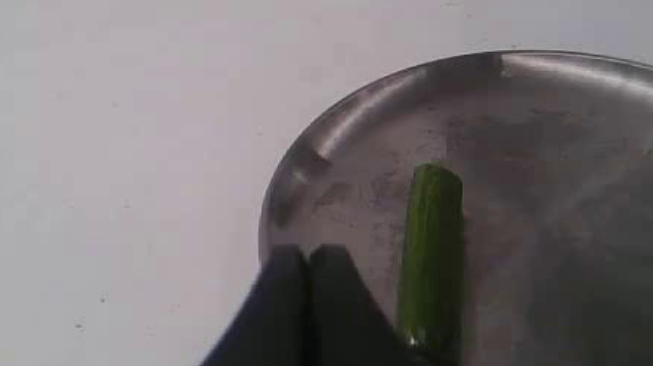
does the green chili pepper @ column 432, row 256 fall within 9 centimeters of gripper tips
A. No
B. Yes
A
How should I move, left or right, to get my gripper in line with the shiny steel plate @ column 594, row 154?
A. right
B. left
A
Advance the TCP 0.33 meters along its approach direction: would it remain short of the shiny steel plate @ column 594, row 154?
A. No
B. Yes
A
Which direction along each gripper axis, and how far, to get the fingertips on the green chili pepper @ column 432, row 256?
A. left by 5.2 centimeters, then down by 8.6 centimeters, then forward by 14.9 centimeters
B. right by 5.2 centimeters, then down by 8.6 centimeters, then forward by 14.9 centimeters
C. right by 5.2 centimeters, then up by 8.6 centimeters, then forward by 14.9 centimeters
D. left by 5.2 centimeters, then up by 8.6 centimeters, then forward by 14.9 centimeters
B
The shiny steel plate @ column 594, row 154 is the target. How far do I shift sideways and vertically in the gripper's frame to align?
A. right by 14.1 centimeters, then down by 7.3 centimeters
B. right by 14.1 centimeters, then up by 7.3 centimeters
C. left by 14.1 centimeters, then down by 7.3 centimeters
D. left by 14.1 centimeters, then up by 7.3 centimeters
A
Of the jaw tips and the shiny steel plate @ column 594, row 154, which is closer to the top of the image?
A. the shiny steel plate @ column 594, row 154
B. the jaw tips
A
